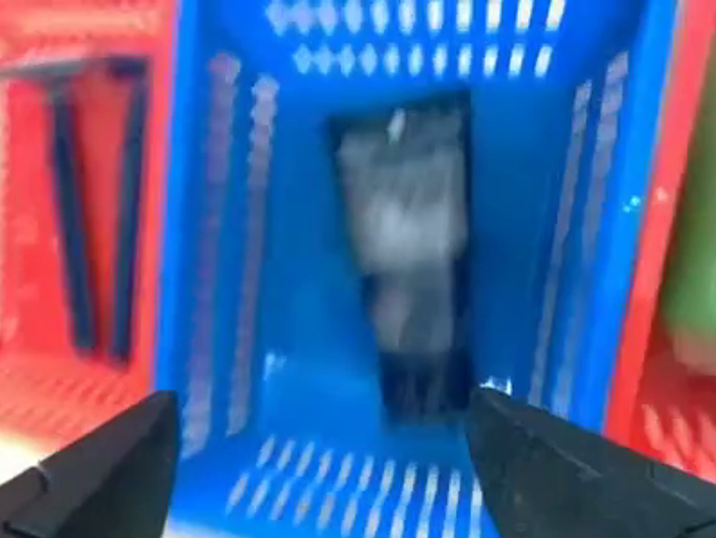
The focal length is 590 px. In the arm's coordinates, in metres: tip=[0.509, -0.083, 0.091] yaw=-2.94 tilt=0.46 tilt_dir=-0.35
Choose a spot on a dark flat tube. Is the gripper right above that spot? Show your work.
Dark flat tube: pixel (404, 271)
Going straight down, the gripper lands at: (410, 361)
Gap right in the image ≈ -0.002 m
Gap up in the image ≈ 0.027 m
Image right, in the arm's axes = (cos(yaw), sin(yaw)) = (cos(-2.94), sin(-2.94)) = (-0.980, -0.200)
Image up, in the arm's axes = (-sin(yaw), cos(yaw)) = (0.200, -0.980)
Move = gap right · image right + gap up · image up = -0.002 · (-0.980, -0.200) + 0.027 · (0.200, -0.980) = (0.007, -0.026) m
Goal = tip + move = (0.509, -0.083) + (0.007, -0.026) = (0.516, -0.109) m
Length of the move = √(0.007² + (-0.026)²) = 0.027 m
Lined up (within 0.02 m)? 0.027 ≥ 0.02, so no
